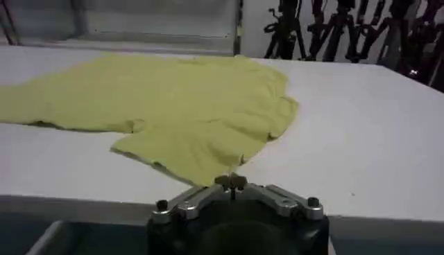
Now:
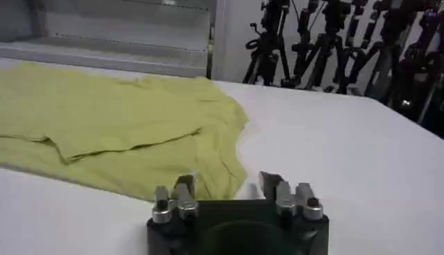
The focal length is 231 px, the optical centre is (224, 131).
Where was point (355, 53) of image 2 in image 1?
[366, 30]
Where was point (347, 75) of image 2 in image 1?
[358, 51]
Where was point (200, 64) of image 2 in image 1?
[226, 49]
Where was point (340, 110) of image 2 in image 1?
[352, 74]
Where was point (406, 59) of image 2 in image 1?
[413, 33]
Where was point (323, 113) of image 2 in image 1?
[339, 77]
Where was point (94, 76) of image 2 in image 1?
[160, 59]
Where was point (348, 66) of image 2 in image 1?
[360, 42]
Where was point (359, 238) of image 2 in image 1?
[365, 132]
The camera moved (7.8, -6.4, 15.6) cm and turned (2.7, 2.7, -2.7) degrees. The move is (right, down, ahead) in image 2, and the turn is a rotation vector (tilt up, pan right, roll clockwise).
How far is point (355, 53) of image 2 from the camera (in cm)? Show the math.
Same point in image 1: (366, 30)
Lens distortion: small
With the camera's turn undone = (366, 30) rotated by (-2.7, -2.7, 2.7) degrees = (353, 51)
Shift in x = 353 − 355 = -2 px, too small to triangulate
Depth by eye ≈ 117.0 cm
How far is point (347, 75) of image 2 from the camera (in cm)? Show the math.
Same point in image 1: (358, 51)
Lens distortion: small
With the camera's turn undone = (358, 51) rotated by (-2.7, -2.7, 2.7) degrees = (345, 71)
Shift in y = 71 − 75 = -4 px, too small to triangulate
Depth by eye ≈ 121.5 cm
